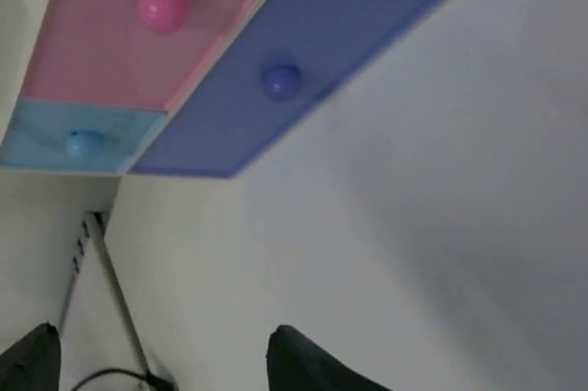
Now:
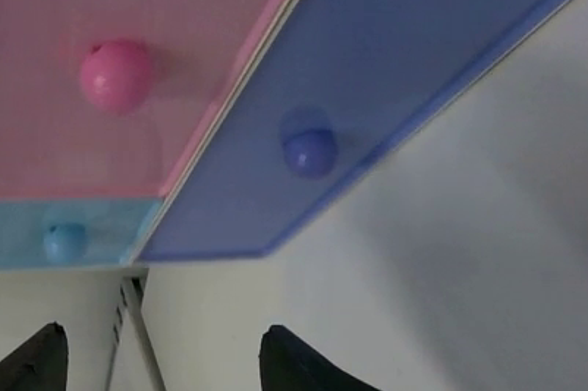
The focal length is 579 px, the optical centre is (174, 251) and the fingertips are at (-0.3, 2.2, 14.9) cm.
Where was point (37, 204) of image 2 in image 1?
[73, 108]
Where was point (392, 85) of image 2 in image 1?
[345, 36]
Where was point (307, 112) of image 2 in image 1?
[284, 50]
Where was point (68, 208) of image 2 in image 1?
[93, 115]
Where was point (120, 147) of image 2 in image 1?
[148, 64]
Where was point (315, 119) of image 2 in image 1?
[289, 57]
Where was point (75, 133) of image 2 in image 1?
[120, 49]
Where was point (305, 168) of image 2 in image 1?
[278, 94]
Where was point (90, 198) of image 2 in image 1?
[114, 107]
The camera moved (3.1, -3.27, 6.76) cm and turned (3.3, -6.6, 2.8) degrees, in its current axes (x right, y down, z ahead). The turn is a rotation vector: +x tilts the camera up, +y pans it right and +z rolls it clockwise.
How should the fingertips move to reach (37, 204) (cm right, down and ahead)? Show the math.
In image 1: (73, 108)
Lens distortion: small
With the camera's turn undone = (73, 108) rotated by (-3.3, 6.6, -2.8) degrees = (136, 148)
Shift in x = 136 - 37 = 99 px
Pixels from centre = 136 - 174 = -38 px
Depth = (focal length * move right - pixels from centre * move ahead) / shift = (579 * 3.1 - (-38) * 6.76) / 99 = (1794.9 - (-256.88)) / 99 = 2051.78 / 99 = 20.7 cm
Right of the camera = (x - centre x) * depth / focal length = (37 - 174) * 20.7 / 579 = -4.9 cm
Down from the camera = (y - centre y) * depth / focal length = (204 - 251) * 20.7 / 579 = -1.7 cm
From the fingertips = (right, down, depth) - fingertips = (-4.9, -1.7, 20.7) - (-0.3, 2.2, 14.9) = (-4.6, -3.9, 5.8) cm
Between the fingers? no
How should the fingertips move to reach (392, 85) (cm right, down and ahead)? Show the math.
In image 1: (345, 36)
Lens distortion: small
With the camera's turn undone = (345, 36) rotated by (-3.3, 6.6, -2.8) degrees = (406, 56)
Shift in y = 56 - 85 = -29 px
Pixels from centre = 56 - 251 = -195 px
Depth = (focal length * move down - pixels from centre * move ahead) / shift = (579 * (-3.27) - (-195) * 6.76) / (-29) = (-1893.33 - (-1318.2)) / (-29) = -575.13 / (-29) = 19.8 cm
Right of the camera = (x - centre x) * depth / focal length = (392 - 174) * 19.8 / 579 = 7.5 cm
Down from the camera = (y - centre y) * depth / focal length = (85 - 251) * 19.8 / 579 = -5.7 cm
From the fingertips = (right, down, depth) - fingertips = (7.5, -5.7, 19.8) - (-0.3, 2.2, 14.9) = (7.8, -7.9, 4.9) cm
Between the fingers? no
